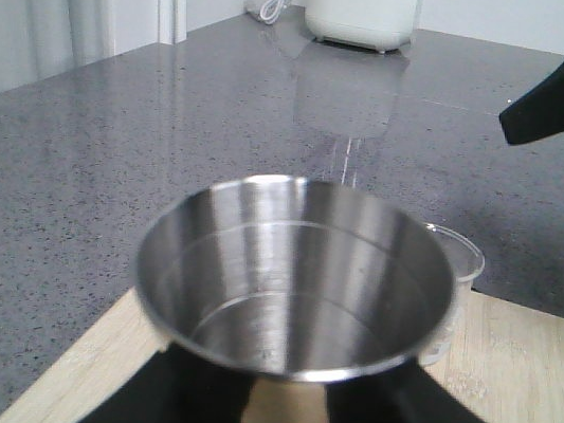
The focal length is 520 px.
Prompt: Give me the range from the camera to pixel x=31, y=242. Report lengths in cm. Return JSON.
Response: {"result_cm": 35.4}

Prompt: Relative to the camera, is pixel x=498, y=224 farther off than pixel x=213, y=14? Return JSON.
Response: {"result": false}

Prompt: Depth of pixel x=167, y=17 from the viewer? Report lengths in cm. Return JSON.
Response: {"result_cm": 82.8}

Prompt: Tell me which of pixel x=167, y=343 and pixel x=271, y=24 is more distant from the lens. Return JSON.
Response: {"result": "pixel x=271, y=24"}

